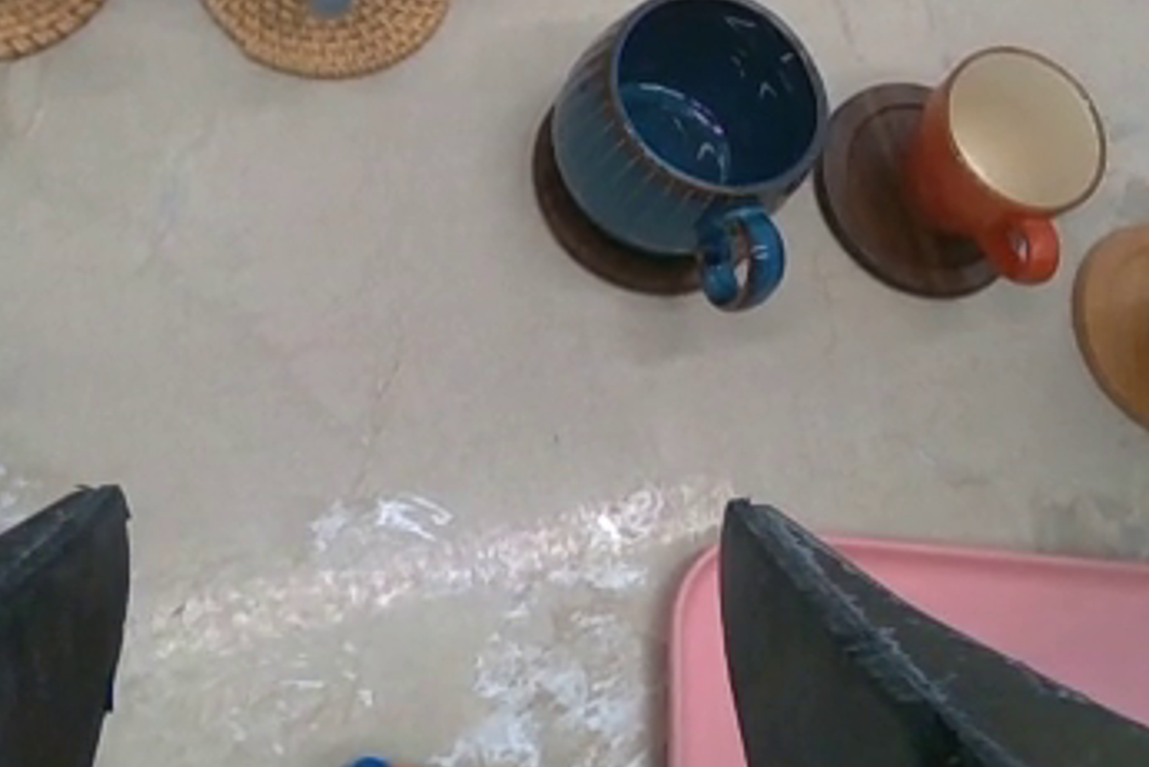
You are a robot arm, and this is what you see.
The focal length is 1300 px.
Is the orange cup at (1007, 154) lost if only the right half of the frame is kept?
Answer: no
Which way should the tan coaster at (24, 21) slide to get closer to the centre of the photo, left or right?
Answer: right
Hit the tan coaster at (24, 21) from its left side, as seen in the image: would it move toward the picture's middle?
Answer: yes
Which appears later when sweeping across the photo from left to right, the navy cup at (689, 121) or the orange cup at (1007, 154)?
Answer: the orange cup
